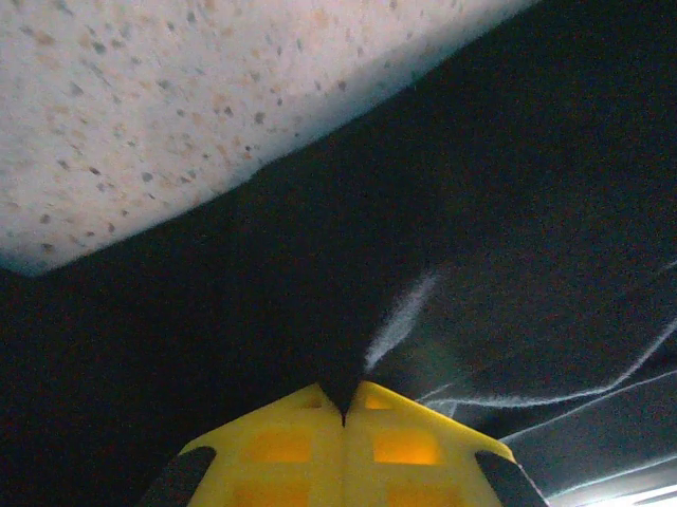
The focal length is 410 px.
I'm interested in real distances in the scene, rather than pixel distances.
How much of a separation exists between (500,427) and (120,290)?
18.5cm

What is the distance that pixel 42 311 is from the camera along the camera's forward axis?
114 mm

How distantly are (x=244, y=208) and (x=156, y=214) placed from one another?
0.99 inches

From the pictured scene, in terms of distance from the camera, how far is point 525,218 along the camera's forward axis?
0.451 ft

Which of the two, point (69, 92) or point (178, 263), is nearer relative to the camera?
point (69, 92)

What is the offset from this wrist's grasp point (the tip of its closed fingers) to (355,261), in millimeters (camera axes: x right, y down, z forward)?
(4, -32, 36)

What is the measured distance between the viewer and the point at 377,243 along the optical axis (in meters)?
0.130

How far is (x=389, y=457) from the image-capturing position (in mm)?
71

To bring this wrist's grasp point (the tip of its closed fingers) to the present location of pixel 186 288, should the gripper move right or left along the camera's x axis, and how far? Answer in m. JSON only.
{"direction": "left", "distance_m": 0.050}

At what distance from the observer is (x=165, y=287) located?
5.11 inches

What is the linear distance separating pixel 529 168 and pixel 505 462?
10.1cm

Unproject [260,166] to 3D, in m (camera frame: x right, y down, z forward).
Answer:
(-0.022, -0.025, 0.118)

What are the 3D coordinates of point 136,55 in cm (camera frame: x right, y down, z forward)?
(-4.9, -4.8, 9.8)

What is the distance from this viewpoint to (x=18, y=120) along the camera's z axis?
0.099m

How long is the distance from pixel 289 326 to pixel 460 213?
66 mm

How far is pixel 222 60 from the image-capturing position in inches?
4.04

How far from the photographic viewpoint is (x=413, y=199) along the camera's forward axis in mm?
131

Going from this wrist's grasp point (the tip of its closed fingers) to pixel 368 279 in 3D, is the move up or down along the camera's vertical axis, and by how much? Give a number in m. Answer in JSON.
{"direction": "up", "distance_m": 0.026}

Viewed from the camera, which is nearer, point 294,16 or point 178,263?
point 294,16

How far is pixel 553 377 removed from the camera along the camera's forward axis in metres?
0.184

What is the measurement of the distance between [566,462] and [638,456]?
49mm

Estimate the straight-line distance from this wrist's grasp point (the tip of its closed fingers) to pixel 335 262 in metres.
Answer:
0.048

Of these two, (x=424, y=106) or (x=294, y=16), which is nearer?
(x=294, y=16)

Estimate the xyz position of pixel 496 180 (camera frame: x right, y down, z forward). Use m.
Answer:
(0.051, -0.024, 0.133)

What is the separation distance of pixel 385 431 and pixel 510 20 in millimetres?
112
